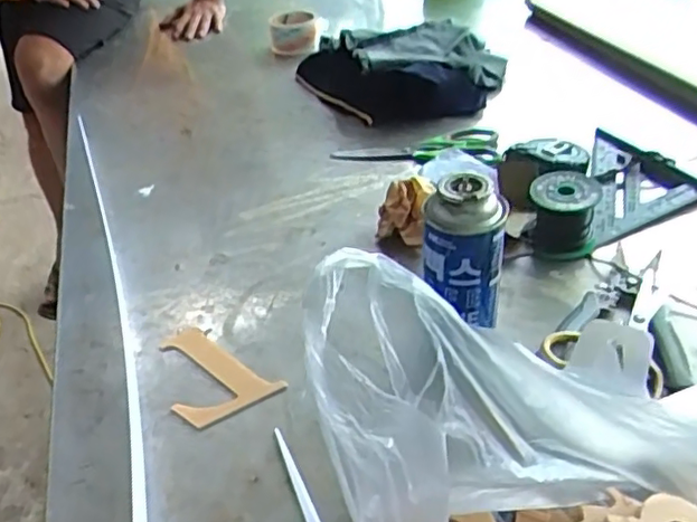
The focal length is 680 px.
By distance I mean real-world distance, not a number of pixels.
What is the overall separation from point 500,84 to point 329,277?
91.9cm

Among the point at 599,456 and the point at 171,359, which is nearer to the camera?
the point at 599,456

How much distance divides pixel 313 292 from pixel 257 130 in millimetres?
792

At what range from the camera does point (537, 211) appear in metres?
0.765

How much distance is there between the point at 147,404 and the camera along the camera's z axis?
0.613m

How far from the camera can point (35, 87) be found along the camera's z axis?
1.239 meters

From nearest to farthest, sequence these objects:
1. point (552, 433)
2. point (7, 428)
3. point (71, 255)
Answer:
point (552, 433), point (71, 255), point (7, 428)

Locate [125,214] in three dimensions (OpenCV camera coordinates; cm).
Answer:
(-29.1, -6.2, 87.7)

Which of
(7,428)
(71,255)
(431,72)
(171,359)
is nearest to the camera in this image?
(171,359)

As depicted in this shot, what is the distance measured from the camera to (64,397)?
2.031 ft

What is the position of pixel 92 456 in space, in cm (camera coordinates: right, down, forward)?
(-21.9, 16.7, 57.1)

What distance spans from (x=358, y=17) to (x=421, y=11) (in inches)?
6.05

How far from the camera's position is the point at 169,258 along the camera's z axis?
2.596 ft

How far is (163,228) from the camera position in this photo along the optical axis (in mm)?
849

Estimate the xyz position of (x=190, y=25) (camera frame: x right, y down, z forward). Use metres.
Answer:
(-0.325, -0.486, 1.385)

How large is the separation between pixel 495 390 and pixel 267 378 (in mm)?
283

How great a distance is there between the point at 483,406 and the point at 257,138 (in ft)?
2.440

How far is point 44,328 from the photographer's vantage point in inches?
70.28

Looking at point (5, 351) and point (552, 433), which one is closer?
point (552, 433)

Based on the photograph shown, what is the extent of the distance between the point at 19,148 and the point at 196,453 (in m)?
2.406

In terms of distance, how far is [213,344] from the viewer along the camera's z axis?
66.5 centimetres

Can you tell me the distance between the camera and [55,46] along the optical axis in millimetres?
1222

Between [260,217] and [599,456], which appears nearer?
[599,456]
